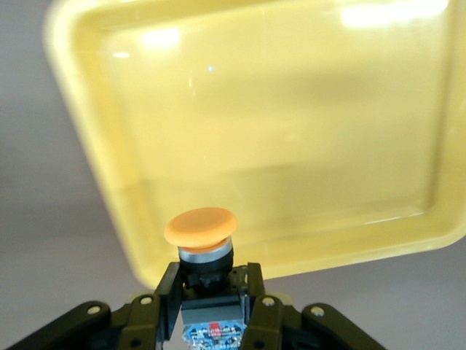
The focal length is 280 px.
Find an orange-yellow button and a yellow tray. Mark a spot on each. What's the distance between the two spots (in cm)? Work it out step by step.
Orange-yellow button: at (199, 229), depth ~ 14.7 cm
Yellow tray: at (309, 117), depth ~ 25.2 cm
Gap across the image ~ 11.7 cm
Depth gap = 25.2 - 14.7 = 10.5 cm
Total distance = sqrt(gap across the image**2 + depth gap**2) = sqrt(11.7**2 + 10.5**2) = 15.7 cm
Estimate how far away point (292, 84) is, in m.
0.241
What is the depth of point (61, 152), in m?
0.253
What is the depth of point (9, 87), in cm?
23.1
